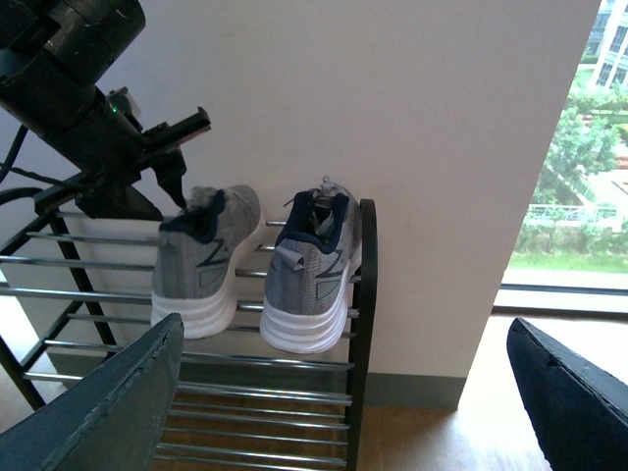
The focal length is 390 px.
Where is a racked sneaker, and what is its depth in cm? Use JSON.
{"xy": [208, 239], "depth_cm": 37.1}
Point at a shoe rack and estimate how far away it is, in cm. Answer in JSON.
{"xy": [240, 422], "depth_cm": 83.6}
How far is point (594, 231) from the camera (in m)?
1.074
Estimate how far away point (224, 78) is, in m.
0.488
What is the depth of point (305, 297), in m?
0.331
